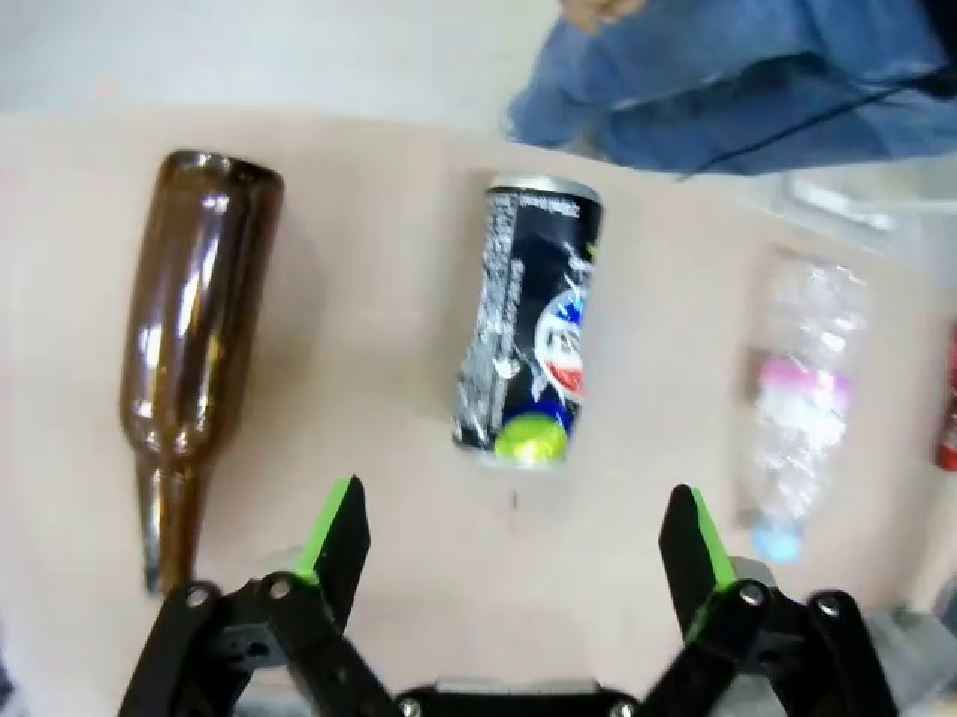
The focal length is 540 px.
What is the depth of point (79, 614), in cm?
23.7
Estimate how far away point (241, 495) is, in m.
0.246
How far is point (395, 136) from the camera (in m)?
0.233
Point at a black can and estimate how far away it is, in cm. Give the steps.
Pixel: (519, 396)
Edges: (511, 465), (545, 177)
Size in the image = sqrt((545 - 511)^2 + (465 - 177)^2) = 290 px
True size: about 11.6 cm
Depth = focal length * true size / size in the image = 540 * 11.6 / 290 = 21.6 cm
